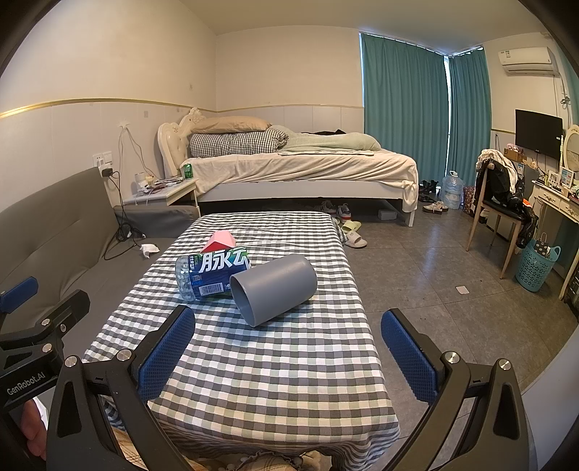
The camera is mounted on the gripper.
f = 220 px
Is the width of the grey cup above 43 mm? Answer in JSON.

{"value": true}

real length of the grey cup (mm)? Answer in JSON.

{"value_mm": 117}

